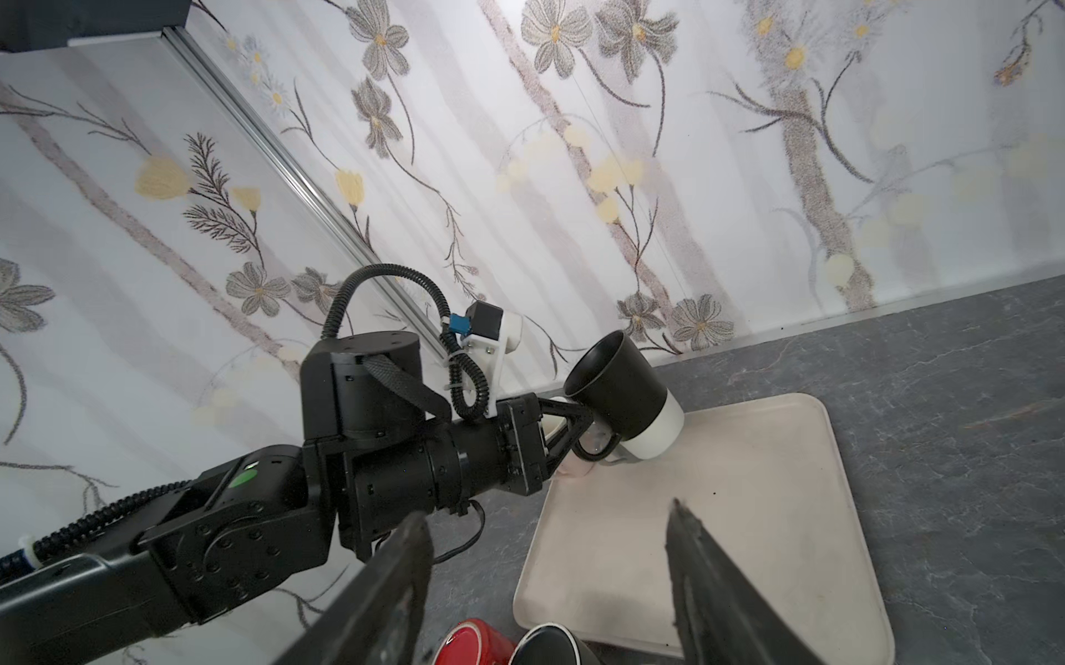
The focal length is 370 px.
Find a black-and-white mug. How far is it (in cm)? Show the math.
Position in the image: (622, 386)
Opposite edges: (606, 423), (654, 370)
Span in the image = √((654 − 606)² + (423 − 370)²) = 72 px
True span ≈ 6.8 cm
Distance from the camera = focal length × true span / span in the image = 370 × 6.8 / 72 = 34.9 cm
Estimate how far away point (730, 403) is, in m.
0.532
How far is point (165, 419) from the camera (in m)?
0.575
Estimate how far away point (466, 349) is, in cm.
31.0
